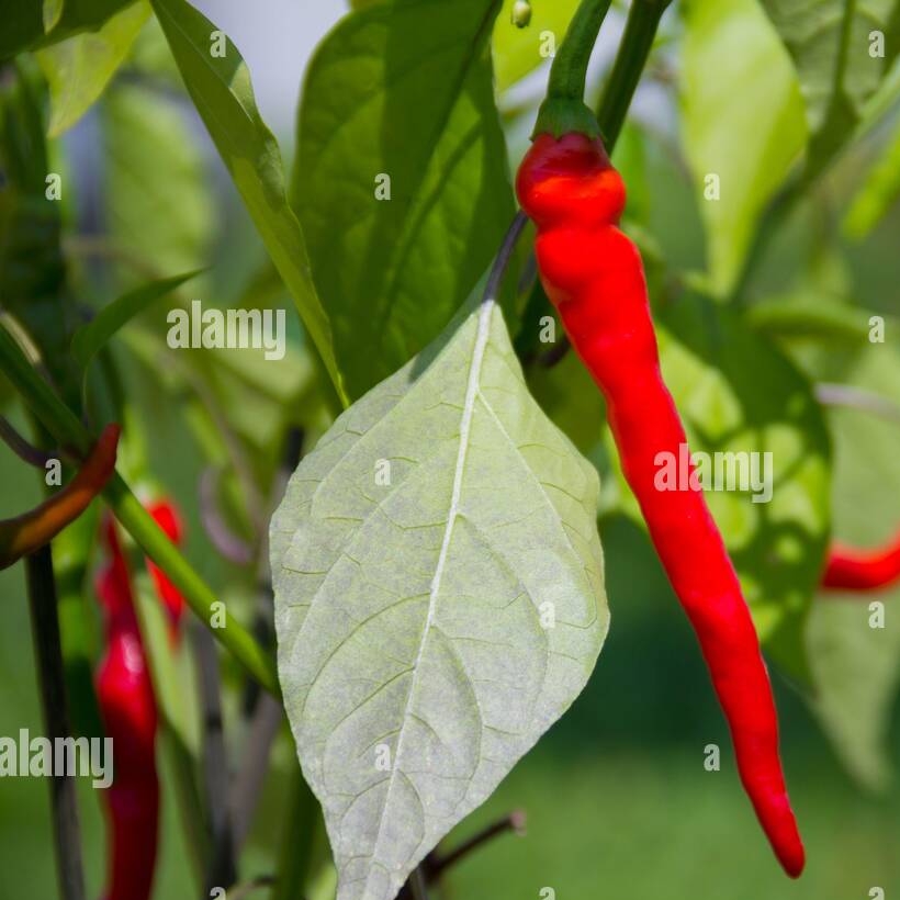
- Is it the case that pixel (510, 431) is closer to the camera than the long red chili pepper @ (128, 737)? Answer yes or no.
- yes
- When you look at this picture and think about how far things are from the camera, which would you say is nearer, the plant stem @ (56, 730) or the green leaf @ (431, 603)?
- the green leaf
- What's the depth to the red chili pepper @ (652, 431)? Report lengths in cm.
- 37.0 centimetres
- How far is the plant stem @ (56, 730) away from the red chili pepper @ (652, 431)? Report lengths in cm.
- 12.8 centimetres
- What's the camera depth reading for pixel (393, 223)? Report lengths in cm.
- 38.7 centimetres
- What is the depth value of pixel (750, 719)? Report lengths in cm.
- 37.4 centimetres
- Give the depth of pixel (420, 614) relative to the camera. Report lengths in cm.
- 35.0 centimetres
